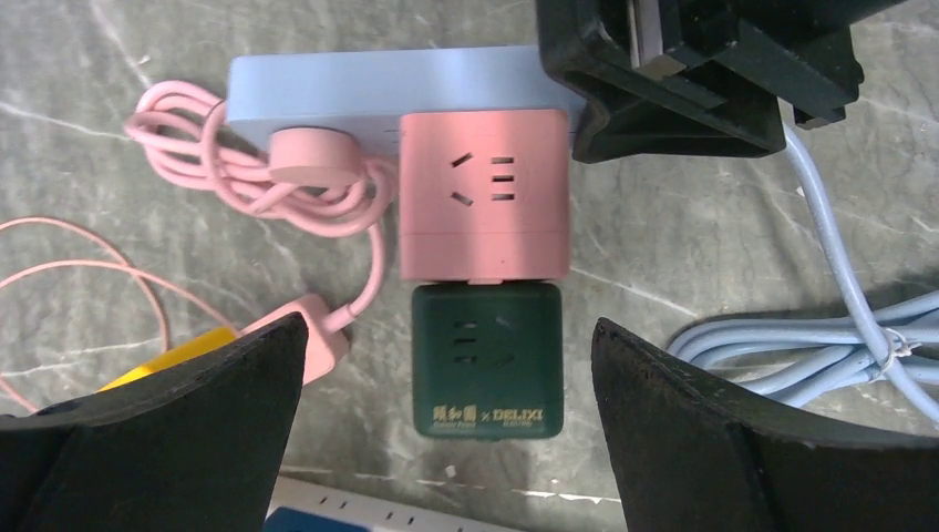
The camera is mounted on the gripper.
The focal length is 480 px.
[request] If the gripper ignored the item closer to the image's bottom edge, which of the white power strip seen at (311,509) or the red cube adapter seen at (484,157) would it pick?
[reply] the red cube adapter
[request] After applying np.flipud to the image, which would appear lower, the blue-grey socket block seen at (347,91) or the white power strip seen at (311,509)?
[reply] the blue-grey socket block
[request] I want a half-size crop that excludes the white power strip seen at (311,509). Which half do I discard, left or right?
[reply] left
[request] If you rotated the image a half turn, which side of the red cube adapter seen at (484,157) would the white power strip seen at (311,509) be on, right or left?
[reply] right
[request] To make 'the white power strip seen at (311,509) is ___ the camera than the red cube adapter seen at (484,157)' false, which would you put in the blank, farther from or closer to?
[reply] closer to
